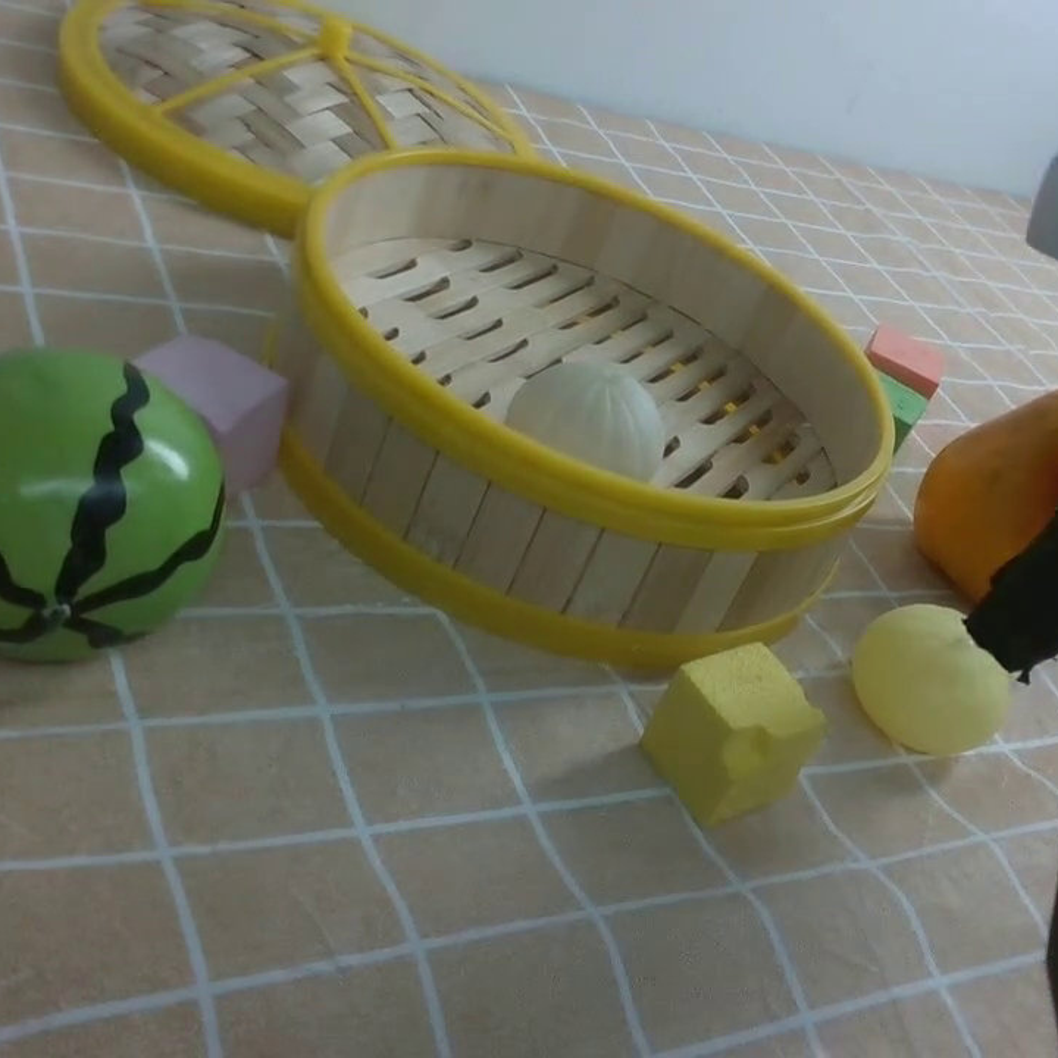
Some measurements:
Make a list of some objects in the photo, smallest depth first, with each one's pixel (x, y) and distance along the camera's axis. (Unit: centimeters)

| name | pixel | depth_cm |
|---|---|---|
| yellow cube | [733, 731] | 36.5 |
| purple cube | [243, 404] | 39.5 |
| pale yellow ball | [919, 675] | 44.0 |
| round bamboo steamer basket | [429, 284] | 51.2 |
| woven bamboo steamer lid | [241, 108] | 56.4 |
| green block | [908, 406] | 60.5 |
| red block | [916, 363] | 63.4 |

